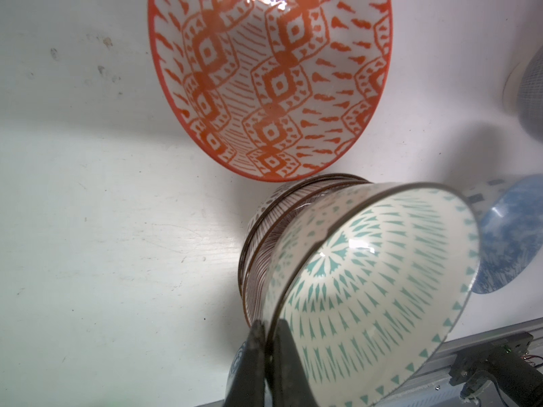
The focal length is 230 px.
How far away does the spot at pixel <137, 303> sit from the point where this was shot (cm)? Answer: 18.5 cm
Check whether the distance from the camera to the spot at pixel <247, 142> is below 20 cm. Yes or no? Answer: yes
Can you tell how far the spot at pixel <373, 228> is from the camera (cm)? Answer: 13.8 cm
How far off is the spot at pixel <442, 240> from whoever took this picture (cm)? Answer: 12.0 cm
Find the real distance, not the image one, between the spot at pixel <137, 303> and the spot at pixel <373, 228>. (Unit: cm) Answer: 18.6 cm
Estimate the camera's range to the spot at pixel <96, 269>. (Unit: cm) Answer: 16.7 cm
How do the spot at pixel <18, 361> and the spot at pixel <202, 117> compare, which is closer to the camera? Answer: the spot at pixel <202, 117>
